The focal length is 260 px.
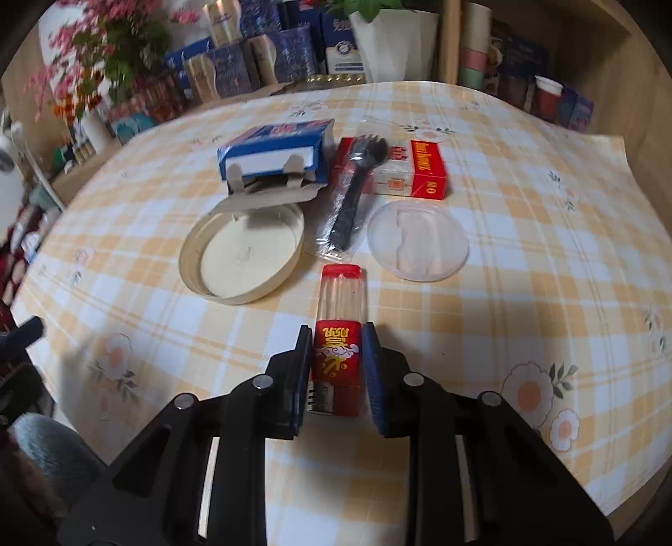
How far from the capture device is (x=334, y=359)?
11.6 centimetres

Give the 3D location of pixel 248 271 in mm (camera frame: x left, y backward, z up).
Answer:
(57, -164, -2)

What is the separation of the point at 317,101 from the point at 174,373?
40.5 cm

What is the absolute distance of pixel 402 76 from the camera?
375mm

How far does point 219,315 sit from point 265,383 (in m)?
0.087

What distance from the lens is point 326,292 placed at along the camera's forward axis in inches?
5.72

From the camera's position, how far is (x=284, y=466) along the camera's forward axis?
0.095 meters

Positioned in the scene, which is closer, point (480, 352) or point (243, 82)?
point (480, 352)

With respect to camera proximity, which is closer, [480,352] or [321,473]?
[321,473]

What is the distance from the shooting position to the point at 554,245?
153mm

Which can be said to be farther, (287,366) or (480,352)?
(480,352)

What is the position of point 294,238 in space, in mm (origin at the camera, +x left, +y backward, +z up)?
(29, -175, 21)

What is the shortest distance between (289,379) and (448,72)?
505 millimetres

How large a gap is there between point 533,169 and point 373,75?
0.358m

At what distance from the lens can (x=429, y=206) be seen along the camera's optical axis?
182 millimetres

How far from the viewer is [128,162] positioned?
1.146 ft

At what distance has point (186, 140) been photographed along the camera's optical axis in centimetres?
33.6
